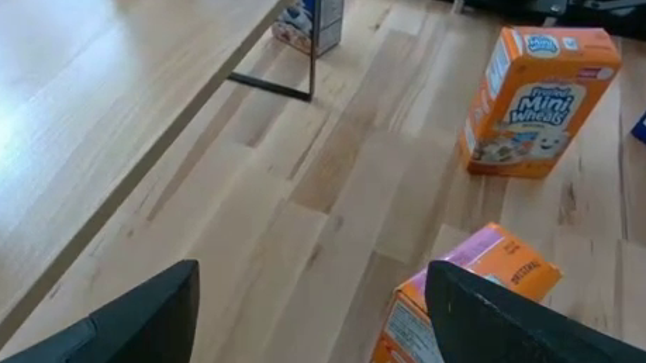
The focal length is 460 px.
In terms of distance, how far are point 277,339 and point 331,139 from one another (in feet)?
0.67

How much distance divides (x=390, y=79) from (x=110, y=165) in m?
0.35

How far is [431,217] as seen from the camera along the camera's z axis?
0.40 metres

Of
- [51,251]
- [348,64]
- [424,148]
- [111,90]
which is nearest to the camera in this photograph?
[51,251]

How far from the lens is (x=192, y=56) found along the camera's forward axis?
281mm

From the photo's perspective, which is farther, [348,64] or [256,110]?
[348,64]

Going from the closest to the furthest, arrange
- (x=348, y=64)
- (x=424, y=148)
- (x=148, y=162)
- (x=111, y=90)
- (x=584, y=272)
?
(x=148, y=162)
(x=111, y=90)
(x=584, y=272)
(x=424, y=148)
(x=348, y=64)

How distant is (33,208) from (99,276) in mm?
156

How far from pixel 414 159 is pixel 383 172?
0.03 metres

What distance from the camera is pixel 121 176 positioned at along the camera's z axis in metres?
0.22

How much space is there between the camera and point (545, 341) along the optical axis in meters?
0.07

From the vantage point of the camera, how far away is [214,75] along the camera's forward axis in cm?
27.2

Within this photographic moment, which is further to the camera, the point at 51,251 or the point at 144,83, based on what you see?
the point at 144,83

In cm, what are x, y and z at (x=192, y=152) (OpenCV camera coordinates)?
(-12.6, -2.8, 42.9)

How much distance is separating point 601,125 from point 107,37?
45.6cm

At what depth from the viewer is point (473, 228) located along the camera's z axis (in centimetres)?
38.9

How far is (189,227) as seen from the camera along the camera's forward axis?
0.37 meters

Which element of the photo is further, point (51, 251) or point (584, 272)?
point (584, 272)

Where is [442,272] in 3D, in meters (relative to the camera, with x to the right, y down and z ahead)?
(0.026, 0.020, 0.102)

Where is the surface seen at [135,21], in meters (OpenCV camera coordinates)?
(-0.127, -0.109, 0.303)

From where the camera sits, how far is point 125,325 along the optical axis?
0.07 meters

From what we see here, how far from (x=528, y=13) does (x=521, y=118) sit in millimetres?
262

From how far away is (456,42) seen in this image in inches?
21.93
